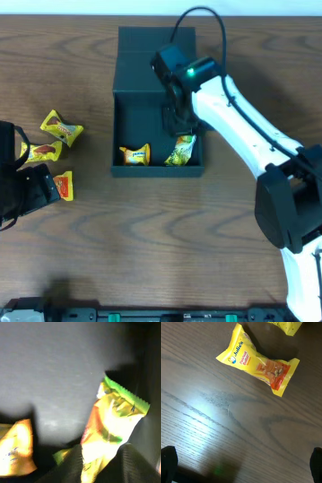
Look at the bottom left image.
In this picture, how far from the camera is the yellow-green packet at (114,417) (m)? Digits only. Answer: 0.124
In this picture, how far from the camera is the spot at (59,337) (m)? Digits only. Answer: 0.144
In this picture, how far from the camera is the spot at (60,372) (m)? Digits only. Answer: 0.155
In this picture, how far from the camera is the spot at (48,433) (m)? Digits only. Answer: 0.181
